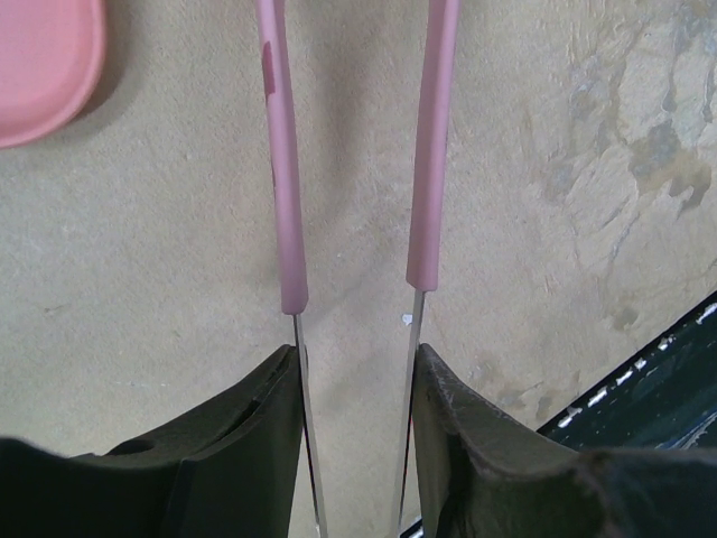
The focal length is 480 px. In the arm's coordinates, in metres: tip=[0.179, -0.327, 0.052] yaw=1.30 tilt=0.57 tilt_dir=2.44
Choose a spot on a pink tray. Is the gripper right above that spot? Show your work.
Pink tray: pixel (1, 56)
Going straight down, the gripper lands at: (336, 307)
Gap right in the image: about -0.092 m
Gap up in the image: about 0.084 m
Image right, in the arm's axes = (cos(yaw), sin(yaw)) = (cos(1.30), sin(1.30)) = (0.267, 0.964)
Image up, in the arm's axes = (-sin(yaw), cos(yaw)) = (-0.964, 0.267)
Move = gap right * image right + gap up * image up = -0.092 * (0.267, 0.964) + 0.084 * (-0.964, 0.267) = (-0.106, -0.066) m
New position = tip + move = (0.179, -0.327) + (-0.106, -0.066) = (0.073, -0.393) m
Length of the move = sqrt((-0.106)^2 + (-0.066)^2) = 0.125 m
Lined up (within 0.02 m)? 0.125 >= 0.02, so no
